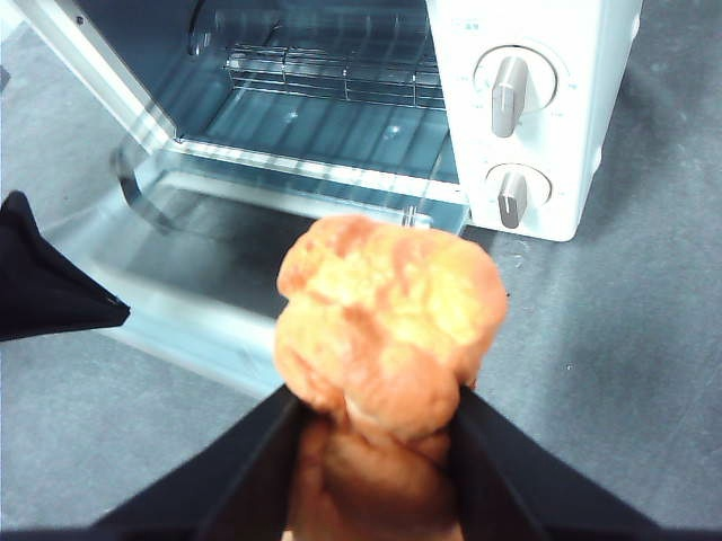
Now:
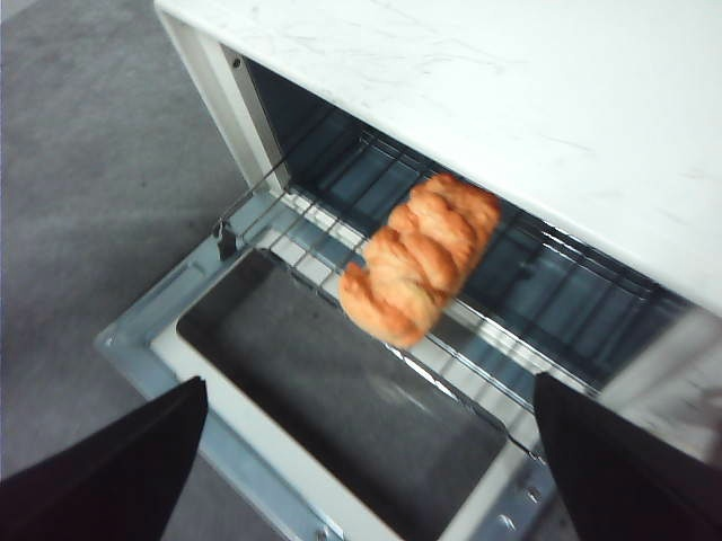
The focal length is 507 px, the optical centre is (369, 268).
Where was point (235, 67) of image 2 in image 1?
[79, 23]
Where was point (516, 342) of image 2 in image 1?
[392, 180]
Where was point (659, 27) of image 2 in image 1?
out of view
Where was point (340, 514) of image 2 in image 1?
hidden
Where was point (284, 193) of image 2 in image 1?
[173, 142]
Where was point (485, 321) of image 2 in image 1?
[362, 174]
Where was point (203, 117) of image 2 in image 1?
[105, 130]
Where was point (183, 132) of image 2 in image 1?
[90, 147]
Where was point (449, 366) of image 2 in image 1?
hidden
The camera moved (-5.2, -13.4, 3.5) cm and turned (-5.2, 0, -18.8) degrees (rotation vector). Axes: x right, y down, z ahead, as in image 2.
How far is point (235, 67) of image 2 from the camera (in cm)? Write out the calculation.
In image 1: (79, 23)
Lens distortion: small
Corrected for the turn = (79, 23) rotated by (5.2, 0, 18.8) degrees = (170, -123)
Parallax in y = -123 - 67 = -190 px
Pixels from centre = -123 - 268 = -391 px
Depth = (focal length · move down - pixels from centre · move ahead) / parallax = (507 · (-13.4) - (-391) · 3.5) / (-190) = (-6793.8 - (-1368.5)) / (-190) = -5425.3 / (-190) = 28.6 cm
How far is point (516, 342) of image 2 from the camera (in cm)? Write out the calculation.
In image 1: (392, 180)
Lens distortion: small
Corrected for the turn = (392, 180) rotated by (5.2, 0, 18.8) degrees = (428, 145)
Parallax in y = 145 - 342 = -197 px
Pixels from centre = 145 - 268 = -123 px
Depth = (focal length · move down - pixels from centre · move ahead) / parallax = (507 · (-13.4) - (-123) · 3.5) / (-197) = (-6793.8 - (-430.5)) / (-197) = -6363.3 / (-197) = 32.3 cm
